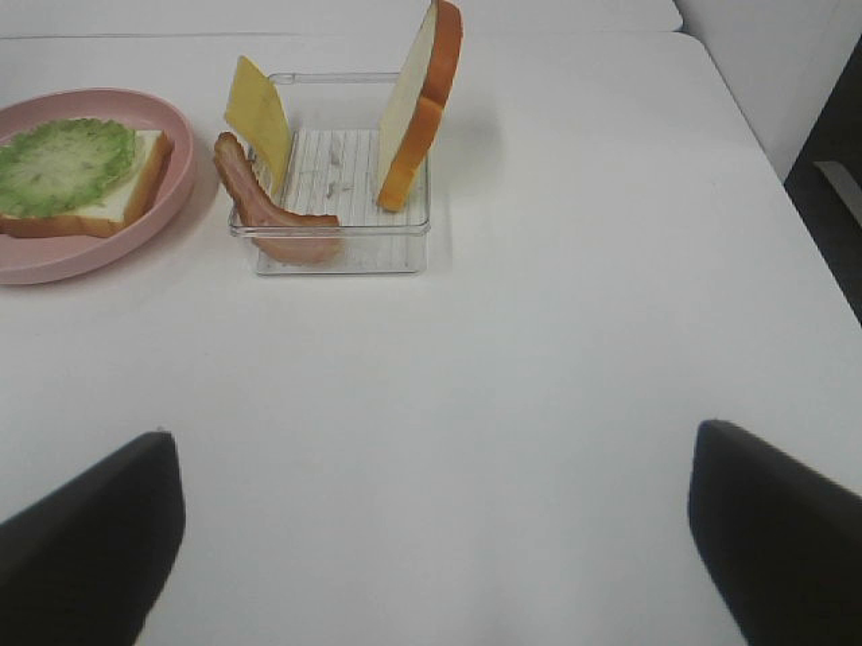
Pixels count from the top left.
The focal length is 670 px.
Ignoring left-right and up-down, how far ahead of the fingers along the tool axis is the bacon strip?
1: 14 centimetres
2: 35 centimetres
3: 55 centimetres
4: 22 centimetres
2
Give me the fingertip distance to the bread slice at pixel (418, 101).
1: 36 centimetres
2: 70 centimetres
1
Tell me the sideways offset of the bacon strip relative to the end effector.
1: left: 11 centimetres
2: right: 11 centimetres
1
